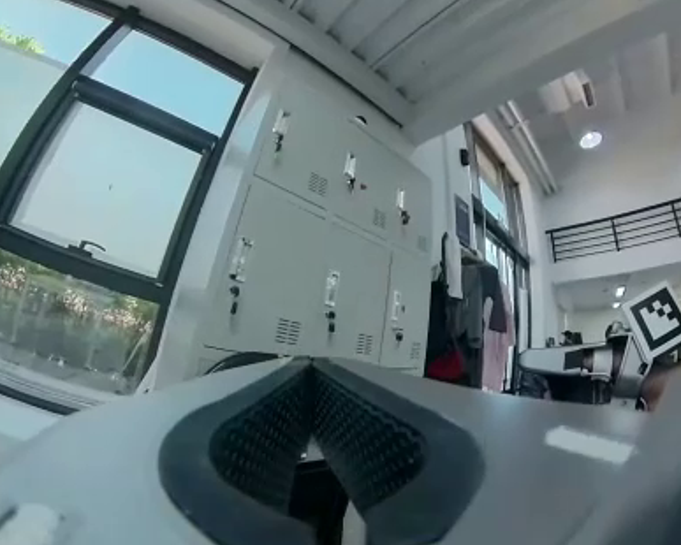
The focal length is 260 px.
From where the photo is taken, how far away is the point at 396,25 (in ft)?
4.219

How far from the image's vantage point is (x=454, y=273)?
1745mm

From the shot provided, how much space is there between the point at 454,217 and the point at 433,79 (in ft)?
3.969

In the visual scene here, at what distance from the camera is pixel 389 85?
178.6cm

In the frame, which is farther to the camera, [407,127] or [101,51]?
[407,127]

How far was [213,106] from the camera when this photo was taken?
1.286 metres

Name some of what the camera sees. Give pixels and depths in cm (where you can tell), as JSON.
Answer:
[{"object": "chair", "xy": [250, 361]}, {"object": "lockers", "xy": [317, 259], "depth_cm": 76.0}, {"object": "big dark-framed window", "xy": [2, 192]}]

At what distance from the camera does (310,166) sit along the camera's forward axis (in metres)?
0.768

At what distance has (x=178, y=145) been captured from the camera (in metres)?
1.138

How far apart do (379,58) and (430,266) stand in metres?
1.569

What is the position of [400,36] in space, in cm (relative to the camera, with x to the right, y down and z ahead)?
(45.8, -155.4, 136.0)

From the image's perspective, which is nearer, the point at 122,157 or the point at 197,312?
the point at 197,312

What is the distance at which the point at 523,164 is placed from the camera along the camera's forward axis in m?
5.187

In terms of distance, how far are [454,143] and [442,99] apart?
3.577ft

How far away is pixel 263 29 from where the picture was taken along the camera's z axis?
45.93 inches

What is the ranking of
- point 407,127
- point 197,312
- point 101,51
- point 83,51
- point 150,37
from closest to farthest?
point 197,312 < point 83,51 < point 101,51 < point 150,37 < point 407,127

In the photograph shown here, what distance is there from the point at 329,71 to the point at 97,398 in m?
2.361

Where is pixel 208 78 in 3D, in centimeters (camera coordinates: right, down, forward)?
(-81.9, -121.8, 126.9)
